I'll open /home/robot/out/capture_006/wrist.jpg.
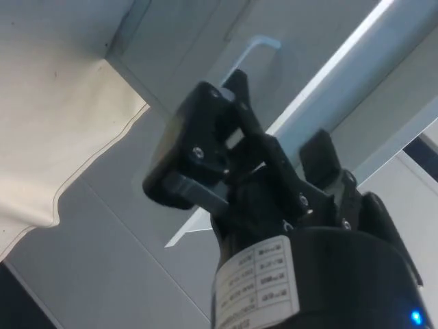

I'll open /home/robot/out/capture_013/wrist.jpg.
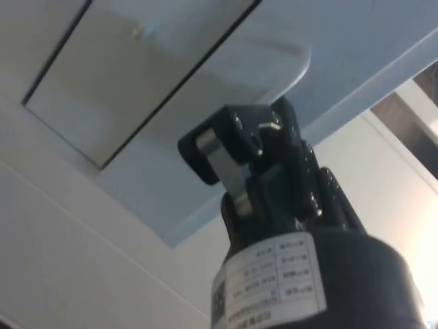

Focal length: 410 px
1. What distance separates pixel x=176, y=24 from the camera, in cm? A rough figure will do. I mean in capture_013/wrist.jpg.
27
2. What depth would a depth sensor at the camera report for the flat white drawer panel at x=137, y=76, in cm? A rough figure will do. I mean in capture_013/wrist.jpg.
29
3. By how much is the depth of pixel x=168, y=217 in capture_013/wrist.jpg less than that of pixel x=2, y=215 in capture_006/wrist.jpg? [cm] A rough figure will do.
34
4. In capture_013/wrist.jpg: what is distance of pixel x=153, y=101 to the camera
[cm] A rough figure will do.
30
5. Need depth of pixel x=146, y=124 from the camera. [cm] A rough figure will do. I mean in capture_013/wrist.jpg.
31
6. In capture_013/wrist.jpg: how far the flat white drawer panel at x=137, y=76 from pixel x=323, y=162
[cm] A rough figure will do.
99
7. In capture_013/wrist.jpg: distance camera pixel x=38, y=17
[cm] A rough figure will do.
29
